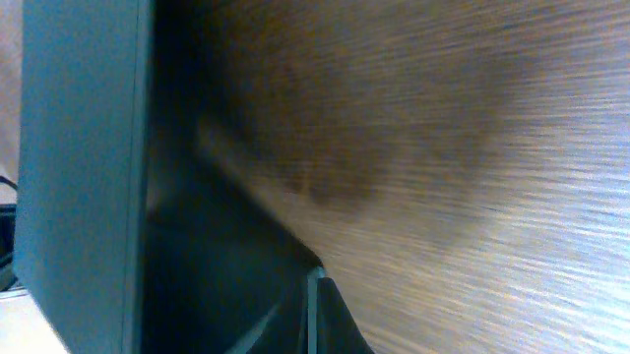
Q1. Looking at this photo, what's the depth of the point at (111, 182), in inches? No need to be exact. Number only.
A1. 4

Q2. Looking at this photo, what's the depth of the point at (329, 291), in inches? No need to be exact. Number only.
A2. 3

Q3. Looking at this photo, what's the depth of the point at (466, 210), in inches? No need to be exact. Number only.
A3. 4

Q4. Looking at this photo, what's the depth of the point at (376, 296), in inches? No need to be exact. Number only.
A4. 5

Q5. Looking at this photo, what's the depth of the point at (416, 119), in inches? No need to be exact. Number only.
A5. 3

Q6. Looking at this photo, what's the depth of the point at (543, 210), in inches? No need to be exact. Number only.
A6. 3

